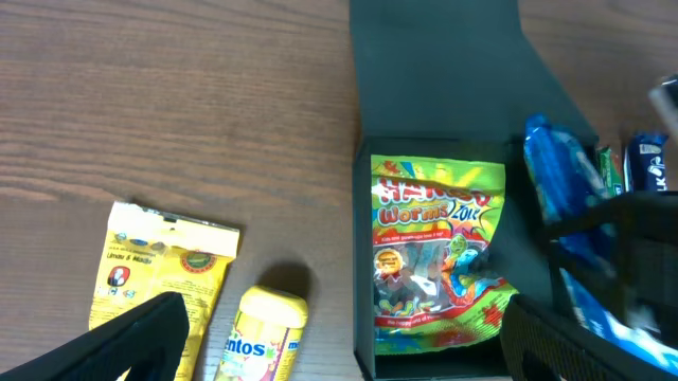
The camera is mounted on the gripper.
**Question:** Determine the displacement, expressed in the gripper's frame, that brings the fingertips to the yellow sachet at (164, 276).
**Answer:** left 14.7 centimeters, then down 11.7 centimeters, then forward 15.2 centimeters

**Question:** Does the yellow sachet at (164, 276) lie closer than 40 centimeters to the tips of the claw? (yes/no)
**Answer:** yes

